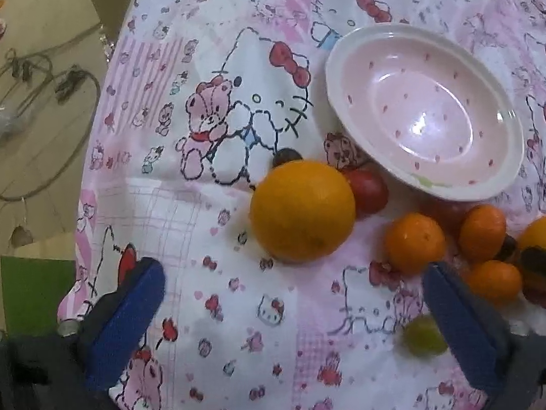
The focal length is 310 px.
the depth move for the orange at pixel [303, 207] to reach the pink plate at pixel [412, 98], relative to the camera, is farther
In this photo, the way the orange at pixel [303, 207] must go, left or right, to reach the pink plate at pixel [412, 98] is right.
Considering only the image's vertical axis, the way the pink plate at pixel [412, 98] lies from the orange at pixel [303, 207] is up.
